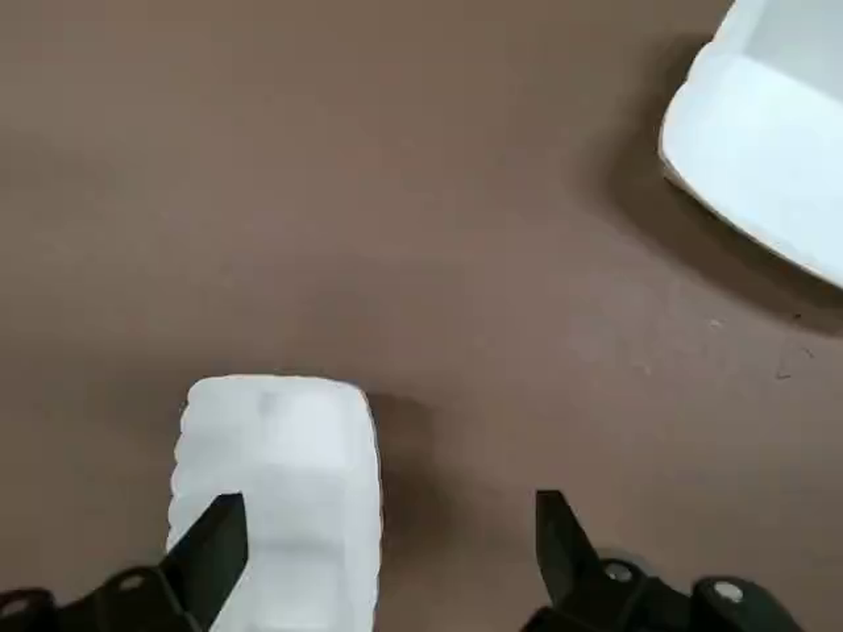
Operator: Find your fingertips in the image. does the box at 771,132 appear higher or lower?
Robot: Higher.
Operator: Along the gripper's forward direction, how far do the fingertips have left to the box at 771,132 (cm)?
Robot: 10 centimeters.
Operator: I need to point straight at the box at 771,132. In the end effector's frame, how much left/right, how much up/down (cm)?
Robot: Right 17 centimeters; up 13 centimeters.
